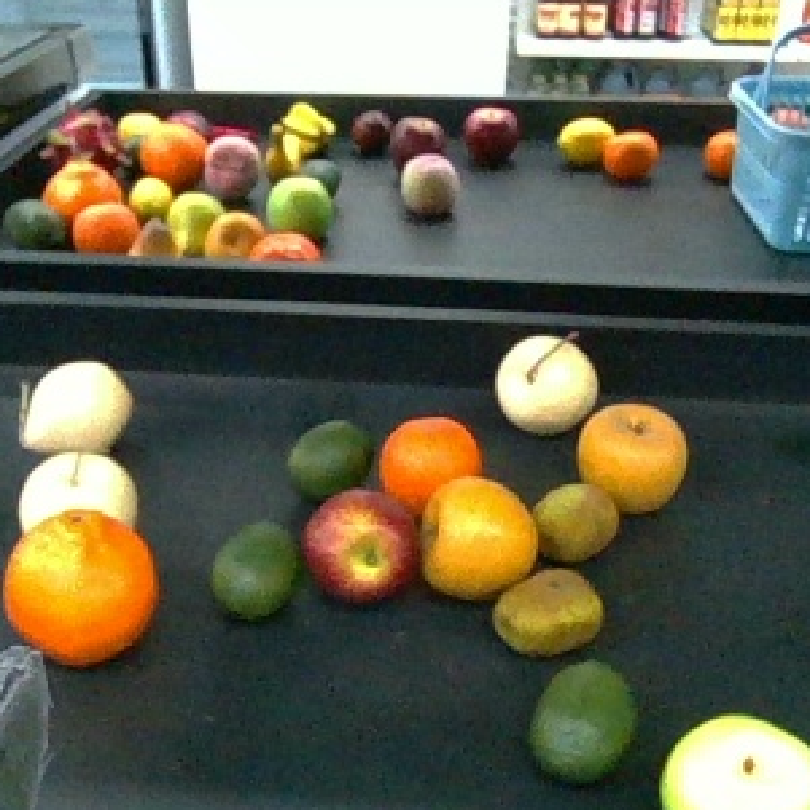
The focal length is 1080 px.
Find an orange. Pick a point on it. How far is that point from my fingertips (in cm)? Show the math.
Where the fingertips would meet: at (473, 693), depth ≈ 10.0 cm
Orange: at (79, 574), depth ≈ 66.0 cm
Forward = object depth - fingertip depth = 66.0 - 10.0 = 56.0 cm
Right of the fingertips ≈ -19.9 cm
Down from the fingertips ≈ 5.3 cm
Straight-line distance = sqrt(forward^2 + right^2 + down^2) = sqrt(56.0^2 + (-19.9)^2 + 5.3^2) = 59.7 cm
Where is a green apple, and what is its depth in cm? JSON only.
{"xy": [744, 787], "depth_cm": 53.8}
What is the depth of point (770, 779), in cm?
53.9
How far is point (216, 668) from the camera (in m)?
0.69
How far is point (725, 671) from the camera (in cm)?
69.9
